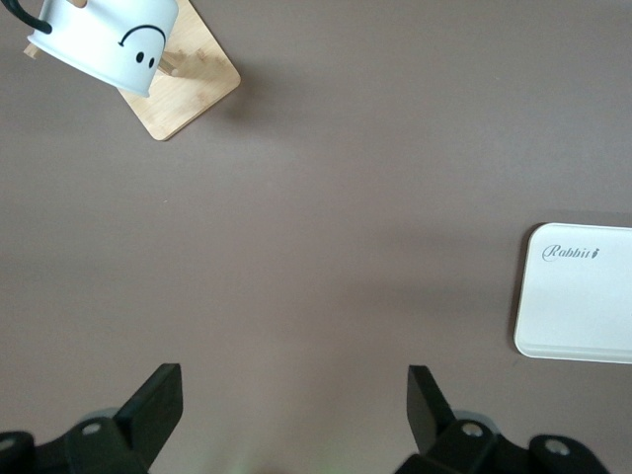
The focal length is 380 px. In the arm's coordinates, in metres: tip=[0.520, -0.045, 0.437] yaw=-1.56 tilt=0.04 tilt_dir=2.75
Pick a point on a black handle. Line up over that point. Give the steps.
Black handle: pixel (34, 20)
Where the gripper would land: (317, 245)
Error right in the picture ≈ -0.187 m
Error up in the picture ≈ 0.204 m
Picture right, in the arm's axes = (cos(yaw), sin(yaw)) = (cos(-1.56), sin(-1.56)) = (0.011, -1.000)
Picture up, in the arm's axes = (-sin(yaw), cos(yaw)) = (1.000, 0.011)
Move = error right × picture right + error up × picture up = -0.187 × (0.011, -1.000) + 0.204 × (1.000, 0.011) = (0.202, 0.189) m
New position = tip + move = (0.520, -0.045) + (0.202, 0.189) = (0.722, 0.144) m
Length of the move = √(0.202² + 0.189²) = 0.277 m
Lined up to begin with (within 0.02 m)? 0.277 ≥ 0.02, so no
